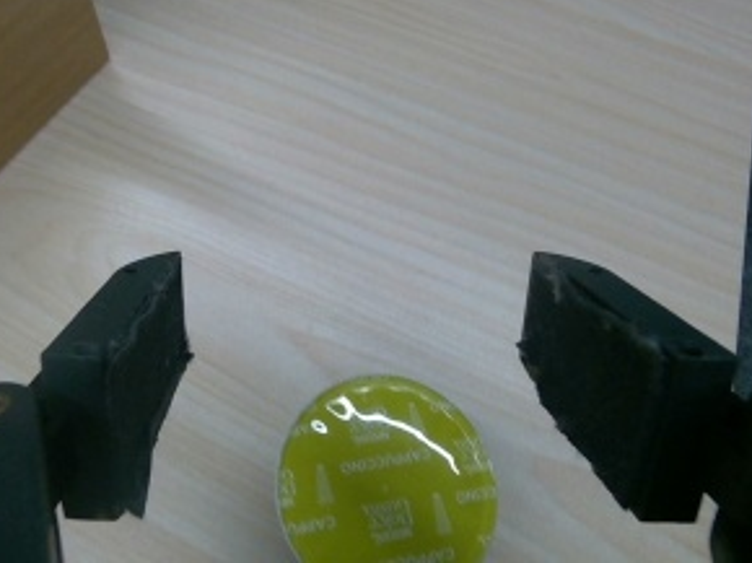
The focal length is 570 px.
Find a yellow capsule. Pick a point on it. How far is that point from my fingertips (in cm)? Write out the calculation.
Where the fingertips would meet: pixel (349, 284), depth ≈ 11.2 cm
Yellow capsule: pixel (387, 473), depth ≈ 13.5 cm
Ahead = object depth − fingertip depth = 13.5 − 11.2 = 2.3 cm
Right of the fingertips ≈ 1.1 cm
Down from the fingertips ≈ 4.7 cm
Total distance = √(ahead² + right² + down²) = √(2.3² + 1.1² + 4.7²) = 5.3 cm
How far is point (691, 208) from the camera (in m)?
0.224
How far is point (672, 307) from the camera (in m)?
0.202
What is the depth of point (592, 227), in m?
0.217
